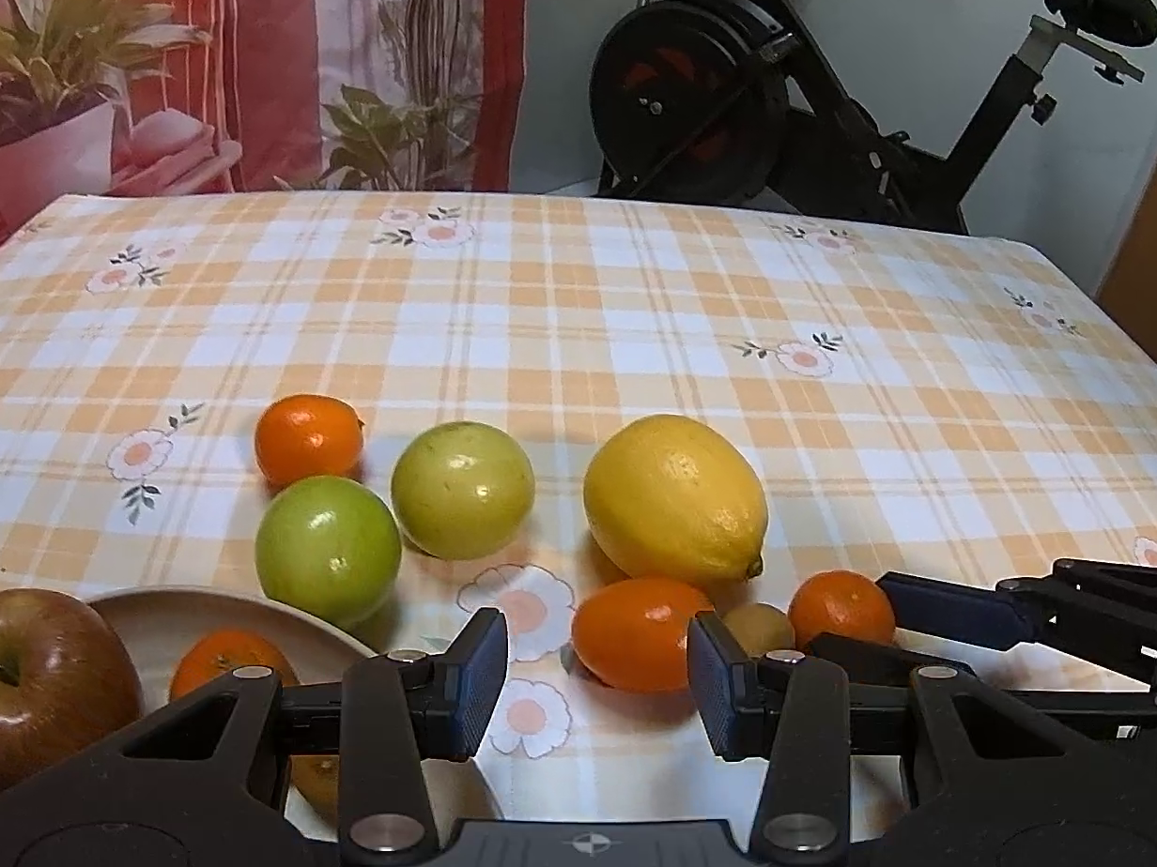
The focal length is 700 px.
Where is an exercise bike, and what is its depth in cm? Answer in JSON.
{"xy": [694, 118], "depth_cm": 124.9}
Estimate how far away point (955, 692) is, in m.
0.086
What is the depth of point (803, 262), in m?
0.434
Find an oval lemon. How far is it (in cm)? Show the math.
Location: (673, 504)
Endpoints: (583, 487), (767, 509)
Size in the image = √((767 − 583)² + (509 − 487)²) = 185 px
True size ≈ 5.8 cm
Depth = focal length × true size ÷ size in the image = 700 × 5.8 ÷ 185 = 21.9 cm
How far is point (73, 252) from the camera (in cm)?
36.8
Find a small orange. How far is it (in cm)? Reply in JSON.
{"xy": [303, 436], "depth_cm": 23.3}
